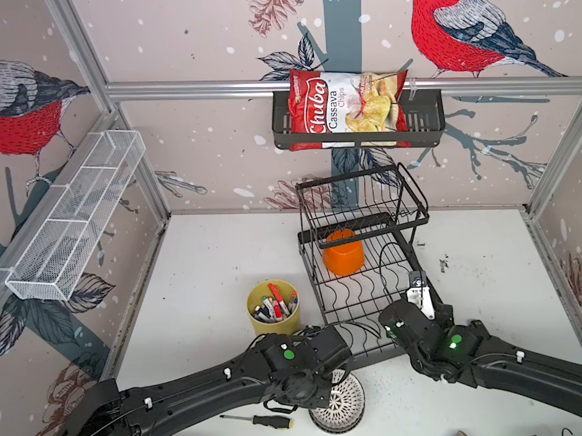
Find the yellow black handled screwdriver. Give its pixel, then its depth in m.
(277, 421), 0.816 m
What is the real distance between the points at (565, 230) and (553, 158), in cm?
21.0
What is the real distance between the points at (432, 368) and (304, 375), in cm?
19.6
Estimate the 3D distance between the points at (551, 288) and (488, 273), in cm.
16.8
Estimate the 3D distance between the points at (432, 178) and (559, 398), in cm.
82.0
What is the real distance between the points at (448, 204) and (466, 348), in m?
0.778
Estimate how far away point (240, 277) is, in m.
1.074
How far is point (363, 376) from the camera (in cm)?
89.3
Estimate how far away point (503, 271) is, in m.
1.088
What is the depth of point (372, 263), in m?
1.074
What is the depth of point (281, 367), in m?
0.543
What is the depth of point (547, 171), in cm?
115.9
